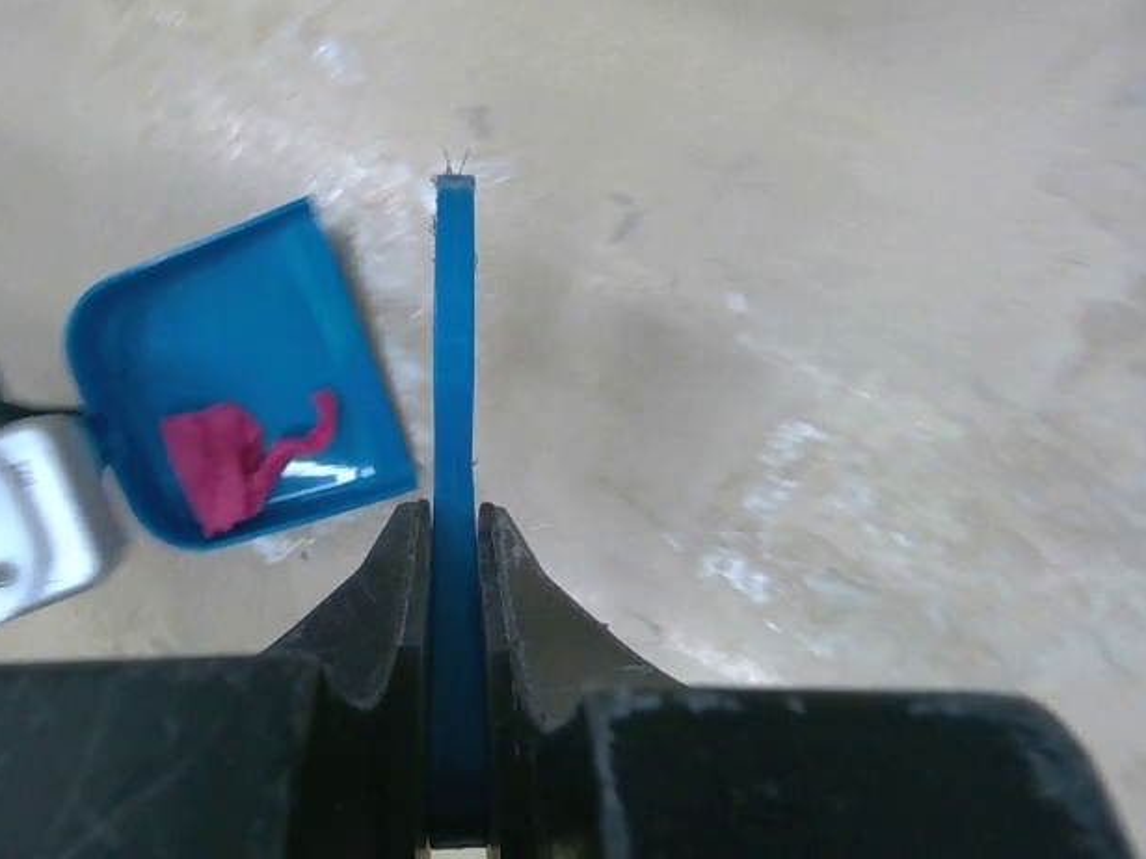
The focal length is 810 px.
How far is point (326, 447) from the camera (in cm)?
34.2
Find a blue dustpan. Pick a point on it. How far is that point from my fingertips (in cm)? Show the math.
Where the fingertips would meet: pixel (454, 567), depth ≈ 14.8 cm
Blue dustpan: pixel (222, 324), depth ≈ 33.8 cm
Ahead = object depth - fingertip depth = 33.8 - 14.8 = 19.0 cm
Right of the fingertips ≈ -10.0 cm
Down from the fingertips ≈ -6.8 cm
Total distance = sqrt(ahead^2 + right^2 + down^2) = sqrt(19.0^2 + (-10.0)^2 + (-6.8)^2) = 22.5 cm
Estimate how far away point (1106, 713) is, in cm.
30.7
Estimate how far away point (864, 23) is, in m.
0.297
